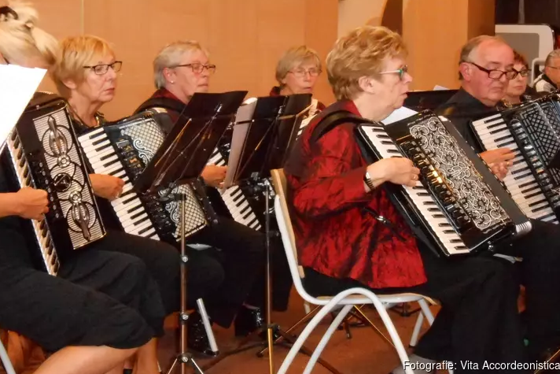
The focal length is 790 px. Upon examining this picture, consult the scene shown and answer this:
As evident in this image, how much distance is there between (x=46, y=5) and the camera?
4309 mm

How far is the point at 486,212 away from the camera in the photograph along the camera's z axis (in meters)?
2.59

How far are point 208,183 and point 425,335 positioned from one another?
3.57ft

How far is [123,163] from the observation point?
9.30 feet

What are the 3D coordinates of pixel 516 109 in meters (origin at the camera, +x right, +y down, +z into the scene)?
(0.98, -0.32, 3.28)

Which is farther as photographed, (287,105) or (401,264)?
(287,105)

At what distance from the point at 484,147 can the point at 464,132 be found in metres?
0.11

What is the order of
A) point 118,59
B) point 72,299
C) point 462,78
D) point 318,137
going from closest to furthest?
point 72,299 → point 318,137 → point 462,78 → point 118,59

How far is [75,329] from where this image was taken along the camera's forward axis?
2108 mm

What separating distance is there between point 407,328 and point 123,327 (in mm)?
2038

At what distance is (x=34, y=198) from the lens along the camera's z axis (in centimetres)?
210

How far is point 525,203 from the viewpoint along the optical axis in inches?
128

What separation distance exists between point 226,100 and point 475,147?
3.82 ft

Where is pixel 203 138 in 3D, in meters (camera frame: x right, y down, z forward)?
(-0.25, -0.16, 2.60)

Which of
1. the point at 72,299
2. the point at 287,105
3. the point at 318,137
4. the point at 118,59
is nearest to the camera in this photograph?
the point at 72,299

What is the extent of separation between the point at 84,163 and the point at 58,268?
333 millimetres

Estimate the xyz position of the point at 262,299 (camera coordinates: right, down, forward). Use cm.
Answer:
(-9, 54, 380)

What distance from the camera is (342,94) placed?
2725 mm

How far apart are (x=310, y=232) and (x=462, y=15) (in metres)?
5.72

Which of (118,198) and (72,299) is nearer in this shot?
(72,299)

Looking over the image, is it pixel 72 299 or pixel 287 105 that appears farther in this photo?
pixel 287 105

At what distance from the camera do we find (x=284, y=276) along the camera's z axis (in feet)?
12.8

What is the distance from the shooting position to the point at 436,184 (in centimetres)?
254
